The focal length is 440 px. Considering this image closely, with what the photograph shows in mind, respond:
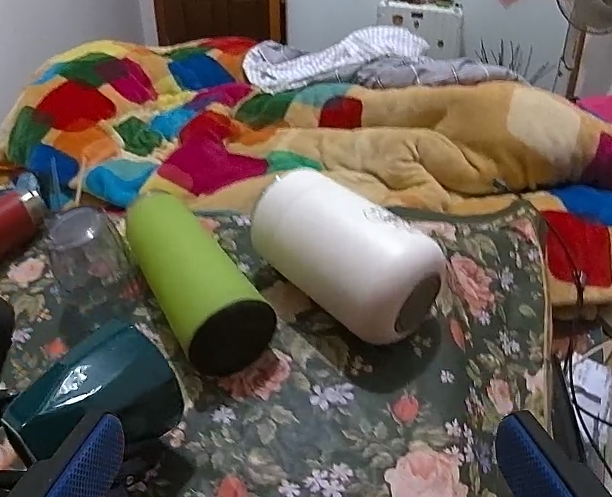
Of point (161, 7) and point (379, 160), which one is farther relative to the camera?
point (161, 7)

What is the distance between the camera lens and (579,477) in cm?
7.5

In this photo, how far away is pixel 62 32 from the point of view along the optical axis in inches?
69.89

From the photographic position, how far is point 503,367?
35.1 centimetres

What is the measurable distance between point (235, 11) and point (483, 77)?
2.22 metres

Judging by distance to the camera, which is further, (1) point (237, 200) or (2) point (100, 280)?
(1) point (237, 200)

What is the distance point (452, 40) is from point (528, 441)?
1.86m

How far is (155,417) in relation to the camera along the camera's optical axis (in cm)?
21.0

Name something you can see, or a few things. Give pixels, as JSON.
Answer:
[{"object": "patchwork quilt", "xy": [190, 118]}]

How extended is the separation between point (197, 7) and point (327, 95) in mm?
2219

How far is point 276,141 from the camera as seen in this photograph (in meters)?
0.75

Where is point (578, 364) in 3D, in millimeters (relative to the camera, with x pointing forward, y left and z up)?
(465, -339, -135)

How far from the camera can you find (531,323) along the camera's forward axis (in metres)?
0.39

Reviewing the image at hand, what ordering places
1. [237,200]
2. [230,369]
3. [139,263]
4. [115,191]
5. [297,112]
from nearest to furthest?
1. [230,369]
2. [139,263]
3. [237,200]
4. [115,191]
5. [297,112]

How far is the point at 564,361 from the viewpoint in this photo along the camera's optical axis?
1.533 feet

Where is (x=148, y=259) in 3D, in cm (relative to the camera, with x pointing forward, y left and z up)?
(32.5, 11.9, -0.7)

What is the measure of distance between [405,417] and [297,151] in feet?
1.75

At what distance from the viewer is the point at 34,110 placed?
0.76 m
